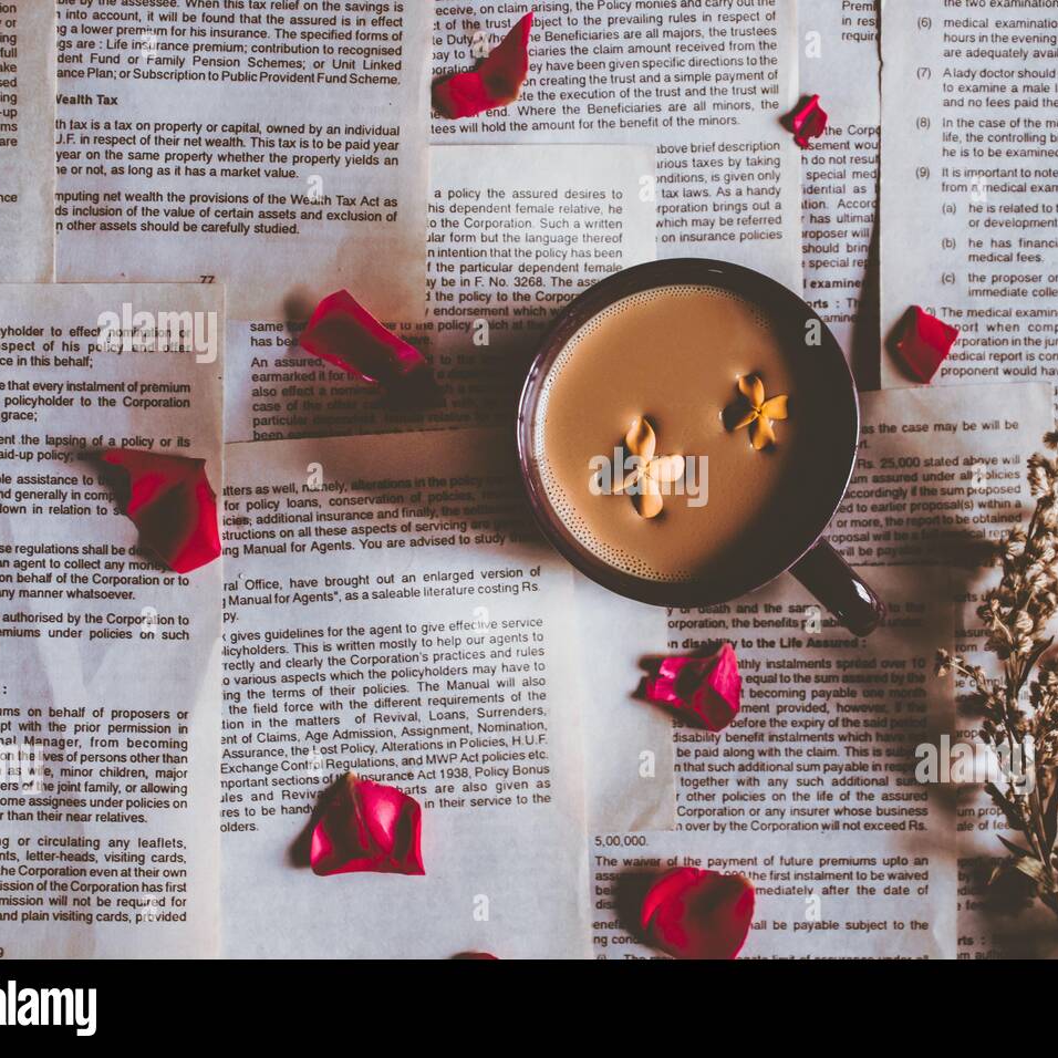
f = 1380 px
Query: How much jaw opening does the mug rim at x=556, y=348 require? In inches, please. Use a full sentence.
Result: The mug rim at x=556, y=348 is approximately 3.4 inches in width.
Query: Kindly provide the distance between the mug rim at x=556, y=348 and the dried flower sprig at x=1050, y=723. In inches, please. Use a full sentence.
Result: A straight line from the mug rim at x=556, y=348 to the dried flower sprig at x=1050, y=723 would be 6.2 inches long.
